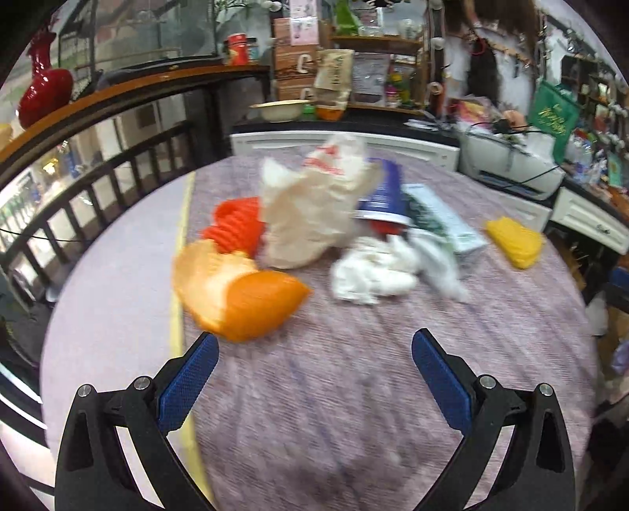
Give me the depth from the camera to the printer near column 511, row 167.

0.515m.

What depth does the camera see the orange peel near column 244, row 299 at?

0.144m.

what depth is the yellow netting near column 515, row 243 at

0.222m.

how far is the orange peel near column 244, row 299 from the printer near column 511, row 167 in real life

0.813m.

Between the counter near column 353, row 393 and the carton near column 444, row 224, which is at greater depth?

The carton.

